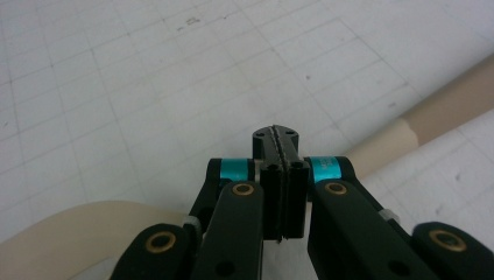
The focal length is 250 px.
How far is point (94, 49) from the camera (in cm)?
15.4
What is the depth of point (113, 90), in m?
0.140
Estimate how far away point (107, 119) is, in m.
0.131
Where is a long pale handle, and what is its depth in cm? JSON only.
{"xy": [461, 100], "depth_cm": 11.6}
